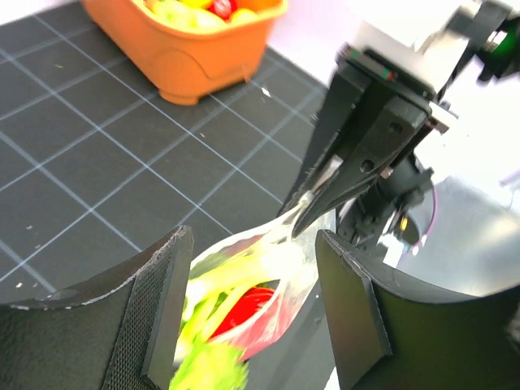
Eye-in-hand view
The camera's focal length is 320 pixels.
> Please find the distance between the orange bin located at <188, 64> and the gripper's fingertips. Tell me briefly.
44.3 cm from the fingertips.
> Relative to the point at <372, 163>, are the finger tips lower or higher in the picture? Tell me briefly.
In the picture, the finger tips appear lower than the point at <372, 163>.
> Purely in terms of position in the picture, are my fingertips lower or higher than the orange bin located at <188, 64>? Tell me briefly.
In the picture, the fingertips appear lower than the orange bin located at <188, 64>.
